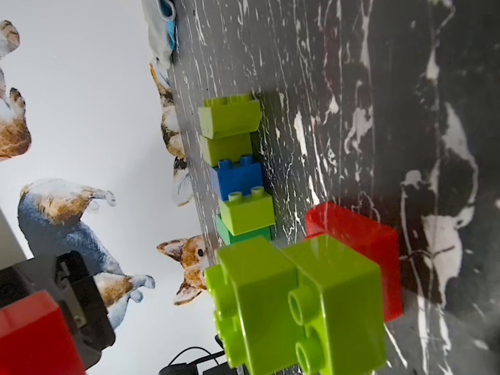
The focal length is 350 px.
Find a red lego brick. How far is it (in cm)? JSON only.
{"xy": [371, 238], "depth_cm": 11.7}
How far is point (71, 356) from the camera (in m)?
0.116
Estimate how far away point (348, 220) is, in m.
0.134
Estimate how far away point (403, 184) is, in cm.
11.0
